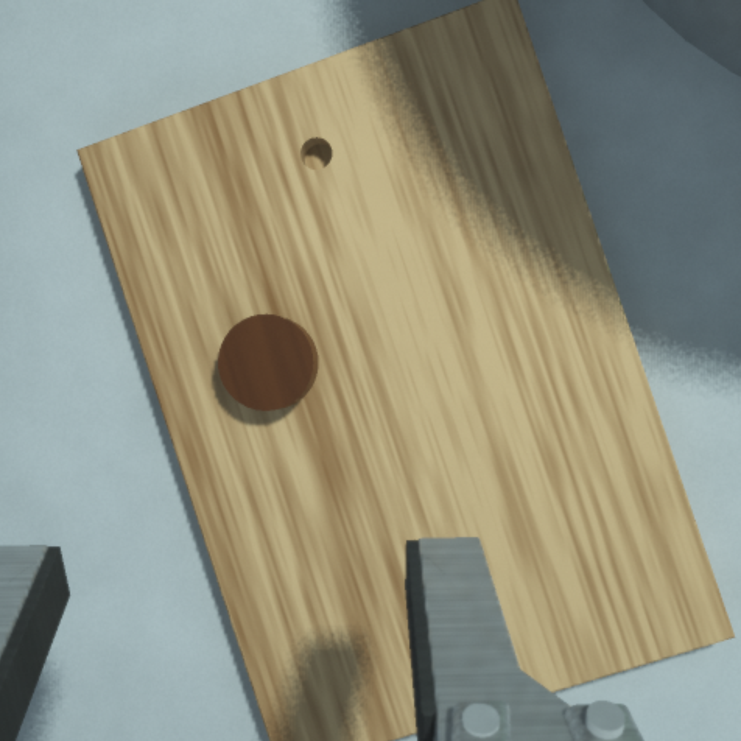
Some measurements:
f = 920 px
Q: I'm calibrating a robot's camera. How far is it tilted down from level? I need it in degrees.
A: 84
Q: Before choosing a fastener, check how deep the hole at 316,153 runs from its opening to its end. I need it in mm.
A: 6
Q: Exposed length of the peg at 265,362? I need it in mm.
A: 7
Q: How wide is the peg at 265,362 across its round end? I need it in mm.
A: 21
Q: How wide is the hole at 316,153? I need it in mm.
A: 7
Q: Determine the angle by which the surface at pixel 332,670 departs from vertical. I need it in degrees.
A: 90
